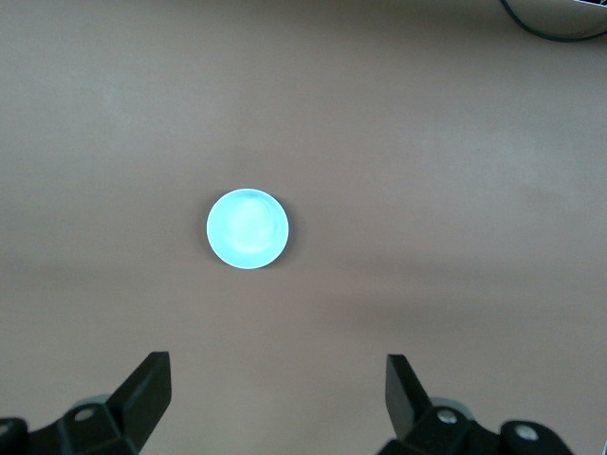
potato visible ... No.
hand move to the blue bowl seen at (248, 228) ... 75mm to the left; 12mm up; 412mm forward.
